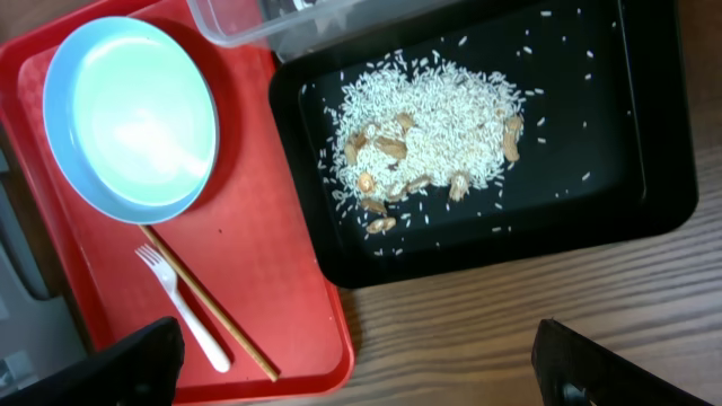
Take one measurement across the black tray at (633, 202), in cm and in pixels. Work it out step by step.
Real size ≈ 27.4 cm
Opposite edges: (290, 166), (685, 95)
Apparent size = sqrt((685 - 290)^2 + (166 - 95)^2) = 401 px
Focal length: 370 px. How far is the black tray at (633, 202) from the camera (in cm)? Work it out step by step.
Depth = focal length * real size / apparent size = 370 * 27.4 / 401 = 25.3 cm
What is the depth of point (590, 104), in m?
0.271
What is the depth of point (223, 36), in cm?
21.6
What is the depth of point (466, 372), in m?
0.340
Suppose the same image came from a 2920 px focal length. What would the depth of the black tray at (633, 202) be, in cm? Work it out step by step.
Depth = focal length * real size / apparent size = 2920 * 27.4 / 401 = 199.5 cm
